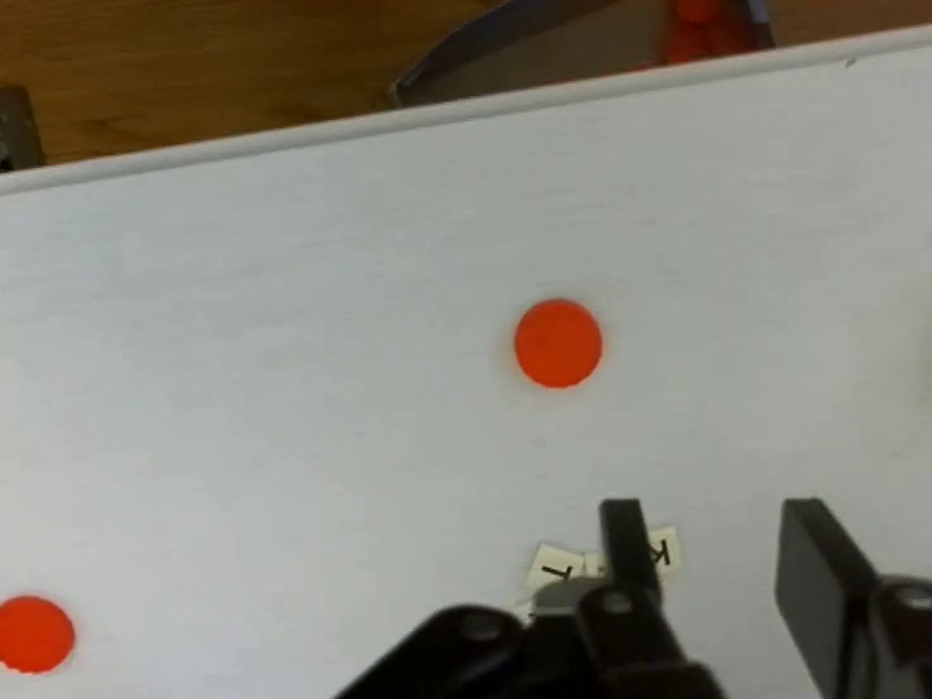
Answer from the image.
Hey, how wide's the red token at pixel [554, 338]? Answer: ~3.2 cm
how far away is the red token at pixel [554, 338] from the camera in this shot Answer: ~33.9 cm
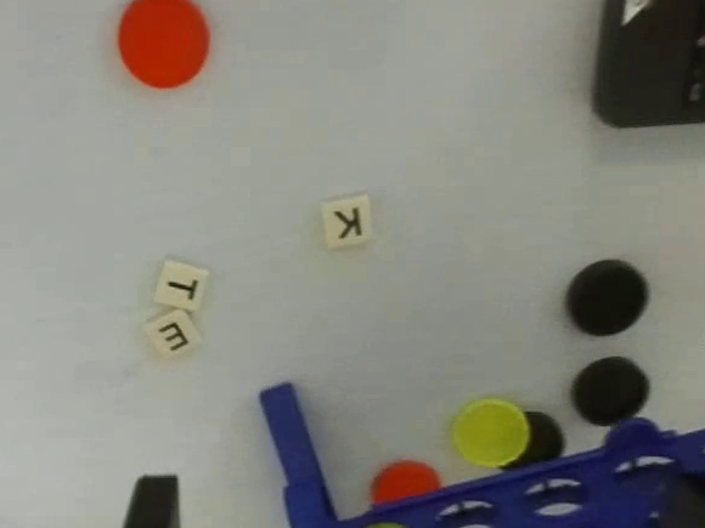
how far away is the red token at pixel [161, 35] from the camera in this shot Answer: ~31.8 cm
